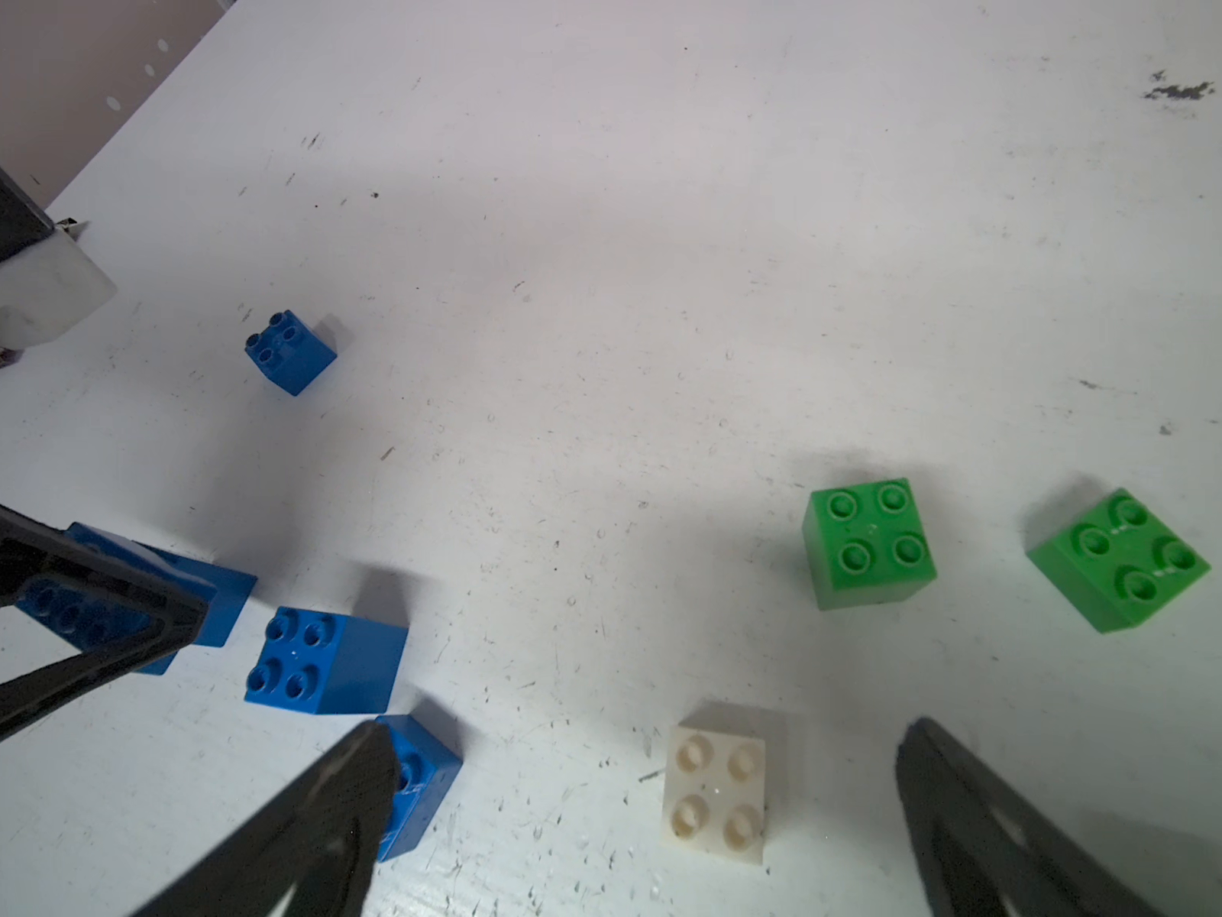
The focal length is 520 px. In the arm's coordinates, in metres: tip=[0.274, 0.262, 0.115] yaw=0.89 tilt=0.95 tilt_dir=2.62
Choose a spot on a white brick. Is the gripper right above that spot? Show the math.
White brick: pixel (716, 782)
Going straight down, the gripper lands at: (702, 741)
Offset right in the picture ≈ 0.003 m
Offset up in the picture ≈ -0.010 m
Picture right, in the arm's axes = (cos(yaw), sin(yaw)) = (cos(0.89), sin(0.89)) = (0.629, 0.777)
Picture up, in the arm's axes = (-sin(yaw), cos(yaw)) = (-0.777, 0.629)
Move = offset right × picture right + offset up × picture up = 0.003 × (0.629, 0.777) + (-0.010) × (-0.777, 0.629) = (0.010, -0.004) m
New position = tip + move = (0.274, 0.262) + (0.010, -0.004) = (0.284, 0.258) m
Length of the move = √(0.010² + (-0.004)²) = 0.011 m
Lined up (within 0.02 m)? 0.011 < 0.02, so yes
